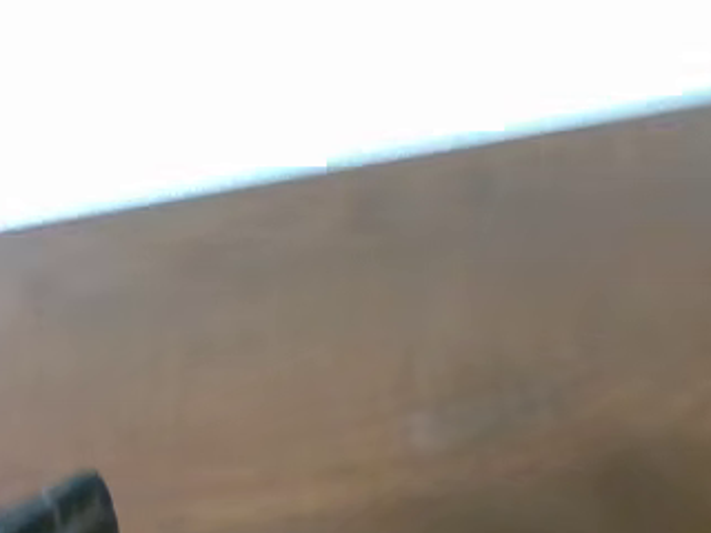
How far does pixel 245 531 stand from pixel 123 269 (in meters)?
0.275

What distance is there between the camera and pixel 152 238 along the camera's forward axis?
0.602 metres

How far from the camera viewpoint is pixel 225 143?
0.620m

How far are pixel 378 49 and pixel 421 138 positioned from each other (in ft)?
0.281

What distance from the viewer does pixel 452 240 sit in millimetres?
517

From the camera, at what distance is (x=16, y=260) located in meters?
0.614

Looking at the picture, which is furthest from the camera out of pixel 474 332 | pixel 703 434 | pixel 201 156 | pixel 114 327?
pixel 201 156

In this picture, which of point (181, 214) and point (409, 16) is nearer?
point (409, 16)

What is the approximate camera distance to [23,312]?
1.825 feet

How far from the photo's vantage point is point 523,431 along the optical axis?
368 millimetres

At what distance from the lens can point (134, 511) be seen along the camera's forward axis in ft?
1.268

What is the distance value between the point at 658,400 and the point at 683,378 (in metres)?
0.022

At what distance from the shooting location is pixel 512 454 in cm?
35.9

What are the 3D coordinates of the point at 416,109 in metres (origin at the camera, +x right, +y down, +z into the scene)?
(0.054, -0.132, 0.612)

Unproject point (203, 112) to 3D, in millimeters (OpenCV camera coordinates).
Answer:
(-118, -124, 604)

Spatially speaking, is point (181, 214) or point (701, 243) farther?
point (181, 214)

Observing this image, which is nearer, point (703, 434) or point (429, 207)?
point (703, 434)

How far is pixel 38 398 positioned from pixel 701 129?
0.529 metres

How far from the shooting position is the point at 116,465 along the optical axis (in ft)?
1.362

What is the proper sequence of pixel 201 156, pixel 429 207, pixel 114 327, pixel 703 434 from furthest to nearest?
1. pixel 201 156
2. pixel 429 207
3. pixel 114 327
4. pixel 703 434

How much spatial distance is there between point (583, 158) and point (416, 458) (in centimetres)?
31.5

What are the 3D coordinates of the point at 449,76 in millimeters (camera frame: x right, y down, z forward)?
(80, -158, 596)

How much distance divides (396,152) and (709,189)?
0.861ft
